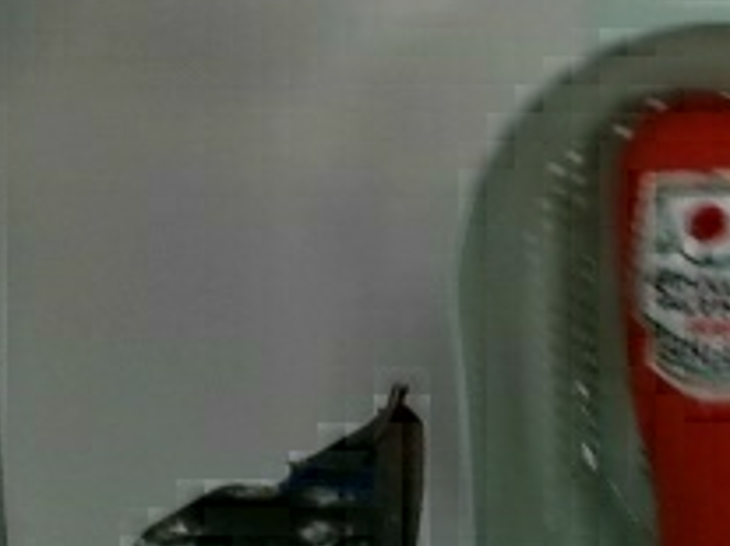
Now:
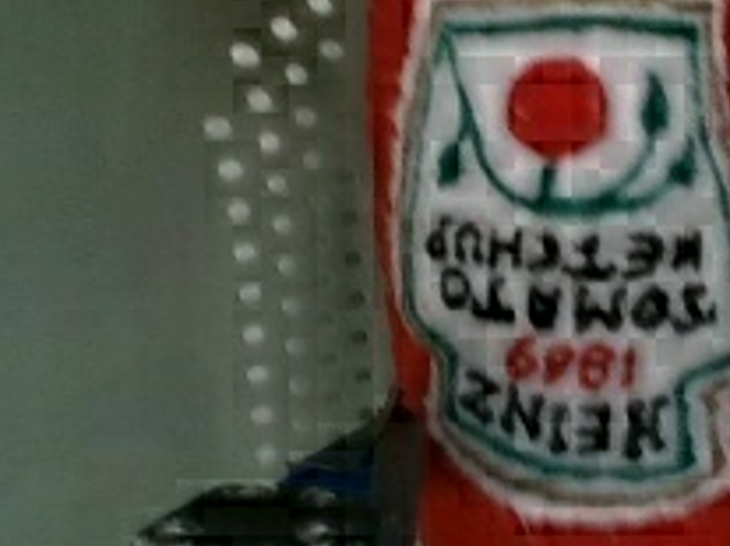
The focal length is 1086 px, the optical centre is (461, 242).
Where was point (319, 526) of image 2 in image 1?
on the gripper
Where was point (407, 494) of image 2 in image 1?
on the gripper
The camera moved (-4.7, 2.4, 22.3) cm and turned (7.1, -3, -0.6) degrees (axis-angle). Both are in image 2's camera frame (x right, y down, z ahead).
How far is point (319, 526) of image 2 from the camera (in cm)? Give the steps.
Match in image 1: it moves with the camera, so can't triangulate
Estimated depth ≈ 11.5 cm
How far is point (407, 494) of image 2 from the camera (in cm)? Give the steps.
Match in image 1: it moves with the camera, so can't triangulate
Estimated depth ≈ 13.7 cm
